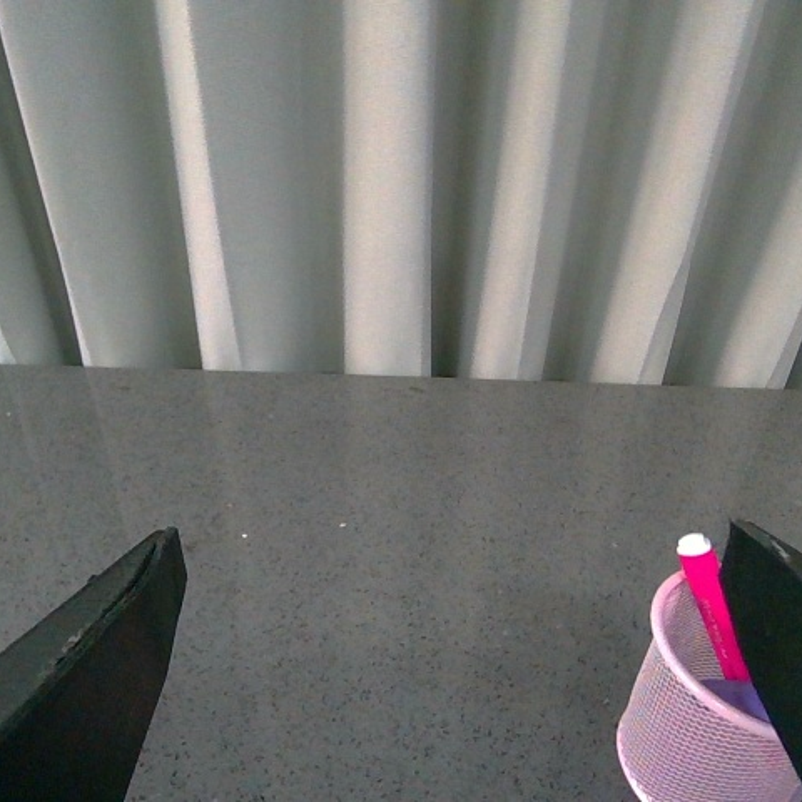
In the hand cam, gripper up or down to aim squarely at the pink pen located at (700, 563)? -> down
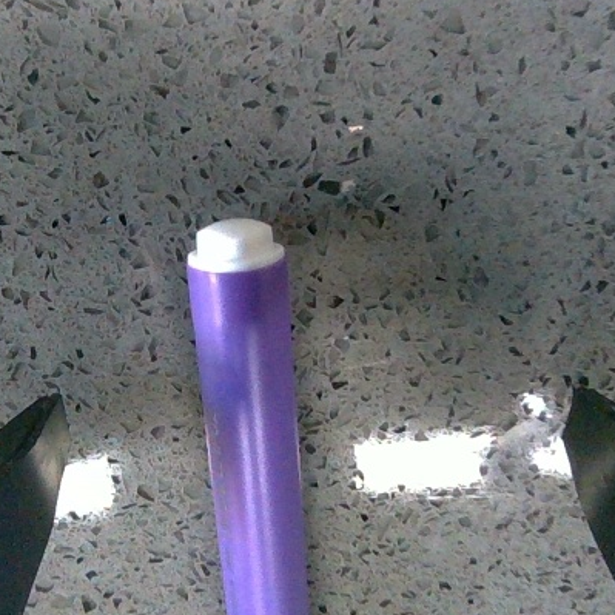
In the hand cam, gripper up or down to aim squarely at the purple pen located at (239, 270)? -> up
